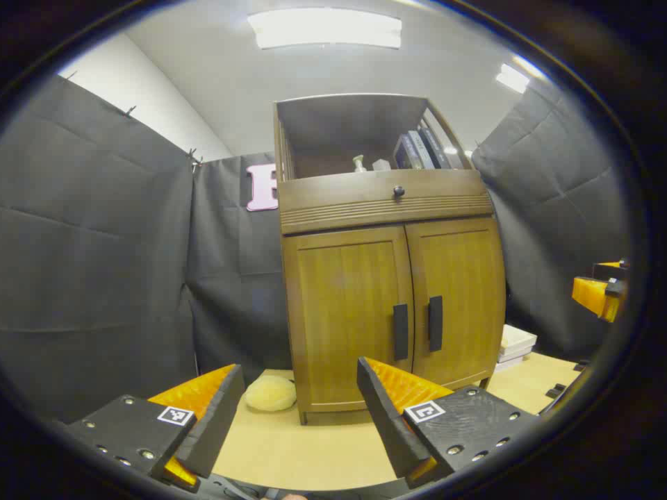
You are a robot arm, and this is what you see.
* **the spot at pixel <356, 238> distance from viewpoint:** 400 mm
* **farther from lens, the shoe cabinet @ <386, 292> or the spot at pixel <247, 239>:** the spot at pixel <247, 239>
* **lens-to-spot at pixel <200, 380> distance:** 91 mm
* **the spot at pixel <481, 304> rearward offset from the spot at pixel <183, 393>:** 322 mm
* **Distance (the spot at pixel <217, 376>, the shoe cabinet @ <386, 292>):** 337 mm
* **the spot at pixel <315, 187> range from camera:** 412 mm
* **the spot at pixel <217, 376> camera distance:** 101 mm
